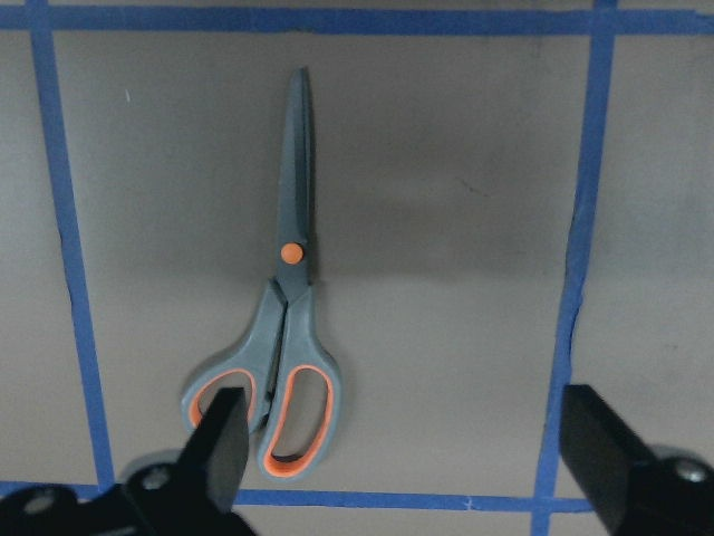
Prompt: In image terms, is the scissors left of the end effector?
Options: Yes | No
Response: Yes

Prompt: the depth at the scissors?
Options: 24.6 centimeters | 5.6 centimeters | 9.2 centimeters | 15.0 centimeters
Response: 24.6 centimeters

